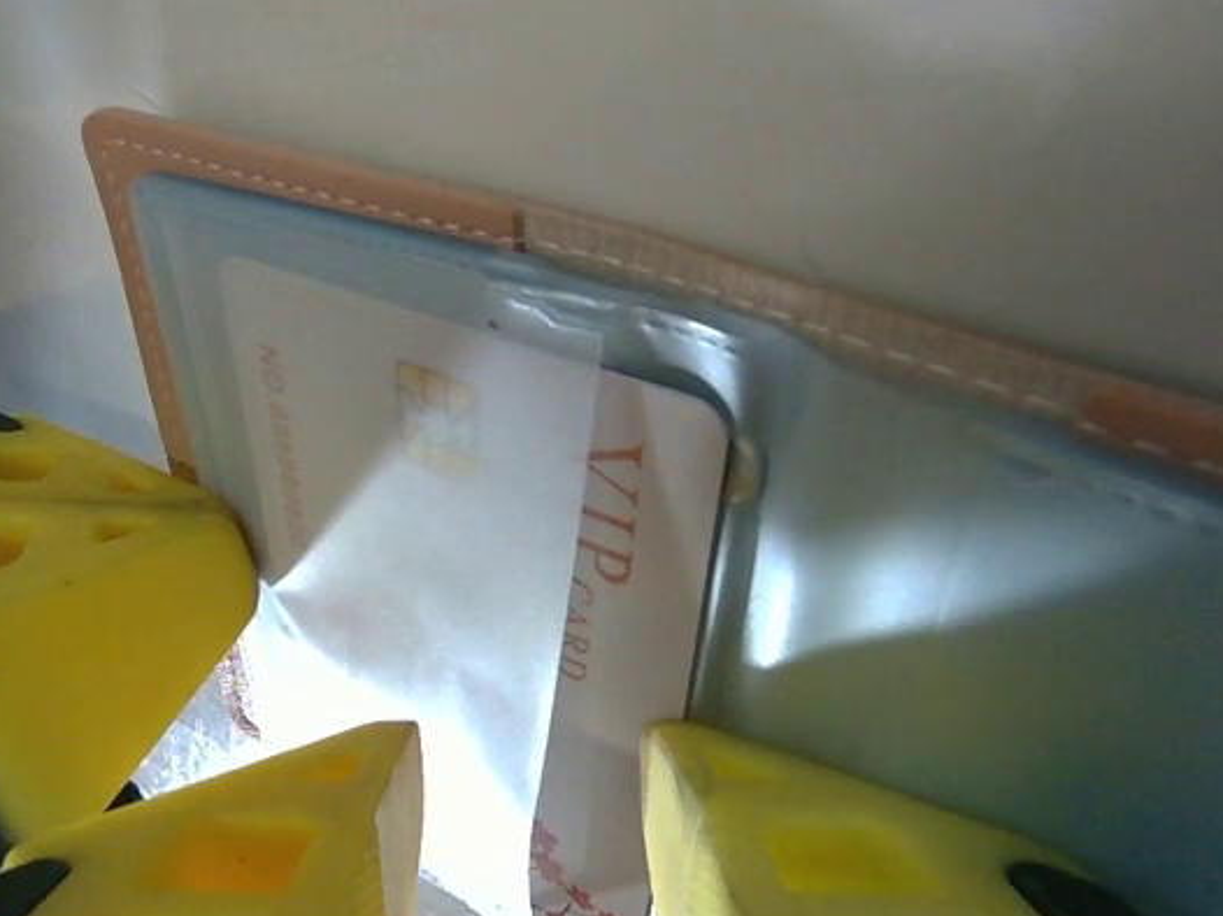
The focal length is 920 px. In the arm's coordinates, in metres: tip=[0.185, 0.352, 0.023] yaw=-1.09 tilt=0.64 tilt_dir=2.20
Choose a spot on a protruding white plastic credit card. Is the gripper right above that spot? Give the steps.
Protruding white plastic credit card: pixel (635, 556)
Spot straight below the gripper: (563, 738)
Gap right in the image ≈ 0.006 m
Gap up in the image ≈ 0.027 m
Image right, in the arm's axes = (cos(yaw), sin(yaw)) = (cos(-1.09), sin(-1.09)) = (0.462, -0.887)
Image up, in the arm's axes = (-sin(yaw), cos(yaw)) = (0.887, 0.462)
Move = gap right · image right + gap up · image up = 0.006 · (0.462, -0.887) + 0.027 · (0.887, 0.462) = (0.027, 0.007) m
New position = tip + move = (0.185, 0.352) + (0.027, 0.007) = (0.212, 0.359) m
Length of the move = √(0.027² + 0.007²) = 0.028 m
Lined up (within 0.02 m)? 0.028 ≥ 0.02, so no
